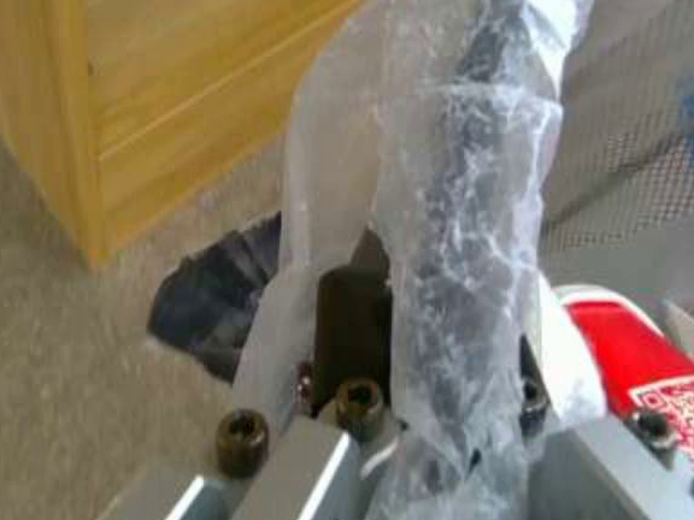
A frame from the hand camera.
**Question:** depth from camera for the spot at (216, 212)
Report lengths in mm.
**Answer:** Roughly 549 millimetres from the viewpoint.

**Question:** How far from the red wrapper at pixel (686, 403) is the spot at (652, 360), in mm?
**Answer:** Looks like 18 millimetres.

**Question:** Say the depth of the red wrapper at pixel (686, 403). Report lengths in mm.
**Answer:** Approximately 175 millimetres.

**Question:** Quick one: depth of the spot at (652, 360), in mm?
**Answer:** The camera is 191 millimetres from the spot at (652, 360).

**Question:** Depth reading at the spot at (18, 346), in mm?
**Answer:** 447 millimetres or so.

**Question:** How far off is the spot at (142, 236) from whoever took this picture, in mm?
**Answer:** About 518 millimetres from the camera.

